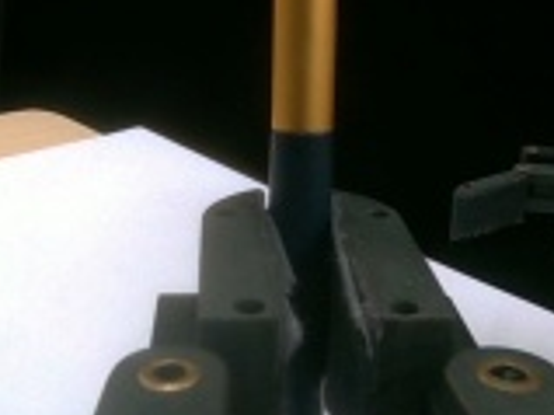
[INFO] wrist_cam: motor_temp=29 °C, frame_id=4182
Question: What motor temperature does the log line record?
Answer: The log line records a motor temperature of 29 °C.

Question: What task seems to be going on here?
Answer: A robot seems to be holding a pen-like stick upright over a white sheet, perhaps to write or draw.

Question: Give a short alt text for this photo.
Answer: Robot gripper with a gold and dark stick

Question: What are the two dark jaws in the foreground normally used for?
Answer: Gripping objects

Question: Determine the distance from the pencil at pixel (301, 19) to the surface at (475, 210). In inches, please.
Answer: 11 in

